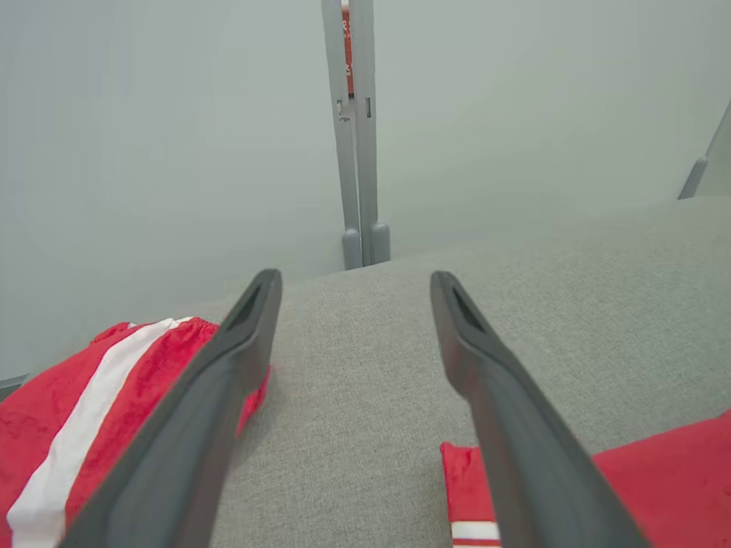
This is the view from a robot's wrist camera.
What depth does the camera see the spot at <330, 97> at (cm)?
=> 62.8 cm.
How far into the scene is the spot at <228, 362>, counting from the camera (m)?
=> 0.075 m.
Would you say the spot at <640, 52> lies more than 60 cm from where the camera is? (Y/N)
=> Y.
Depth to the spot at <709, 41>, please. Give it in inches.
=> 31.0 in.
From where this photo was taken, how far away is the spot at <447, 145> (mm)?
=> 752 mm.
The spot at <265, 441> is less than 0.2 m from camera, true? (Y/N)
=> N.
